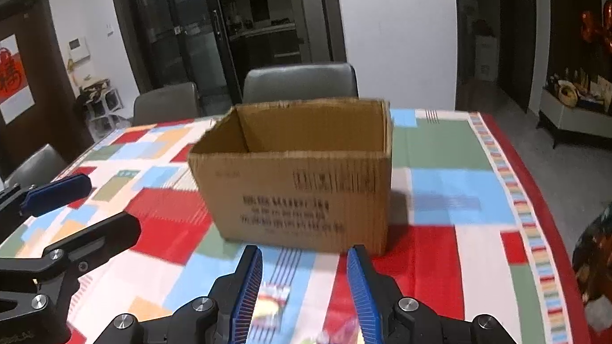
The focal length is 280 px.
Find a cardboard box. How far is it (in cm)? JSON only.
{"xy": [299, 174], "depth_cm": 27.4}
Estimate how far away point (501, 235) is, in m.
0.31
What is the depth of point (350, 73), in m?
0.73
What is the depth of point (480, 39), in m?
2.50
